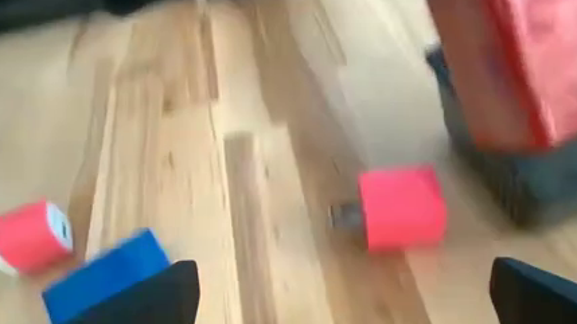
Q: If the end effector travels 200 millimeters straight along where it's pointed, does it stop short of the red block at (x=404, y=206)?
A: No
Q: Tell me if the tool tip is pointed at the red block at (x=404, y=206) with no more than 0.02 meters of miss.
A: No
